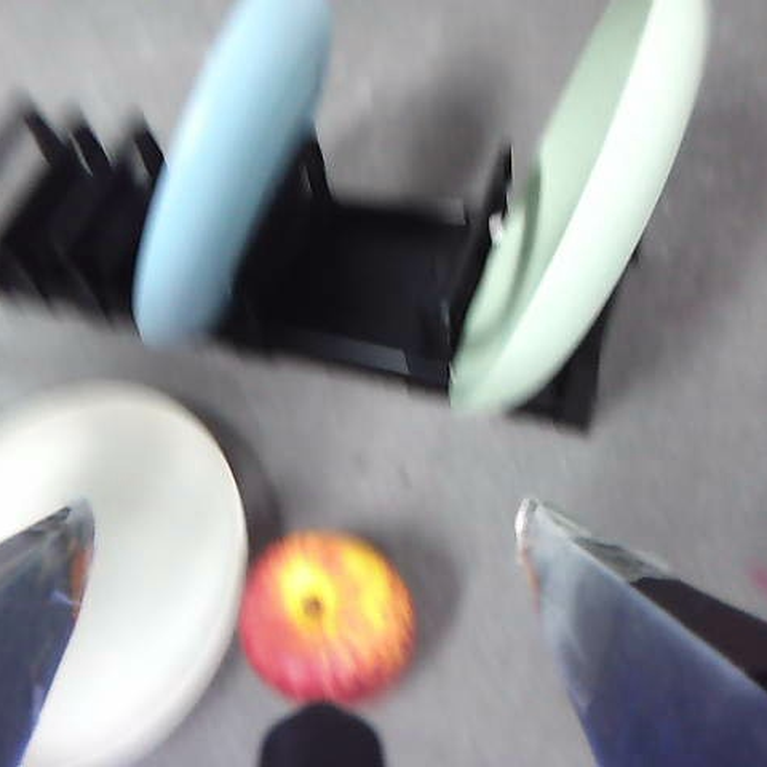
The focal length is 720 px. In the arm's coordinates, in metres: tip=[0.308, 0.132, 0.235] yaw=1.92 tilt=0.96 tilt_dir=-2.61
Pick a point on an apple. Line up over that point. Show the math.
Apple: at (323, 617)
Where the gripper would land: (429, 706)
Error right in the image ≈ -0.034 m
Error up in the image ≈ 0.024 m
Image right, in the arm's axes = (cos(yaw), sin(yaw)) = (cos(1.92), sin(1.92)) = (-0.342, 0.940)
Image up, in the arm's axes = (-sin(yaw), cos(yaw)) = (-0.940, -0.342)
Move = error right × image right + error up × image up = -0.034 × (-0.342, 0.940) + 0.024 × (-0.940, -0.342) = (-0.011, -0.040) m
Target = tip + move = (0.308, 0.132) + (-0.011, -0.040) = (0.297, 0.092) m
Distance to move = √((-0.011)² + (-0.040)²) = 0.041 m
Lined up already (within 0.02 m)? 0.041 ≥ 0.02, so no
